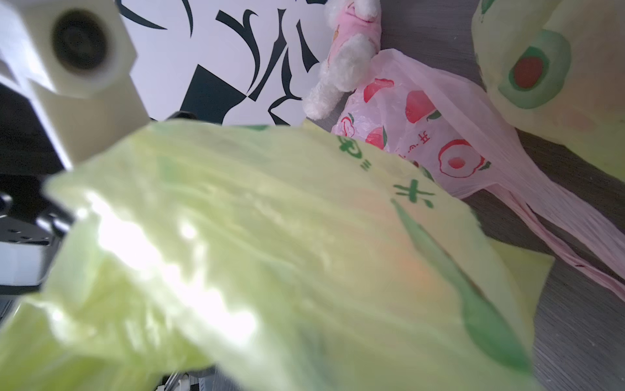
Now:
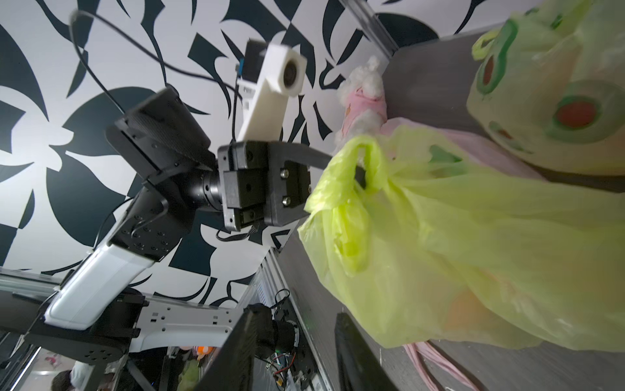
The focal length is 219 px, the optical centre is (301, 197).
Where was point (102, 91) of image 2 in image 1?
out of view
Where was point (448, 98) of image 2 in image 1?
[454, 23]
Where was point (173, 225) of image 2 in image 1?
moved
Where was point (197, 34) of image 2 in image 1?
out of view
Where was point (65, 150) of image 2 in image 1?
out of view
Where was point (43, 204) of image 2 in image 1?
out of view
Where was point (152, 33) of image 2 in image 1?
out of view
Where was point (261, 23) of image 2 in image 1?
out of view
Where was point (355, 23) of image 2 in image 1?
out of view
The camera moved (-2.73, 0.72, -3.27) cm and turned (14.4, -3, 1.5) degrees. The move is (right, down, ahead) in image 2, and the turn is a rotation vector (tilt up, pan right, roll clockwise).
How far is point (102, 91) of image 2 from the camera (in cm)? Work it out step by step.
Same point in image 1: out of view, so can't triangulate
Estimated depth: about 49.1 cm
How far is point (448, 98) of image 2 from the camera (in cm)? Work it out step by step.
Same point in image 1: (454, 23)
Lens distortion: small, but non-square pixels can throw off triangulation
Estimated depth: about 45.1 cm
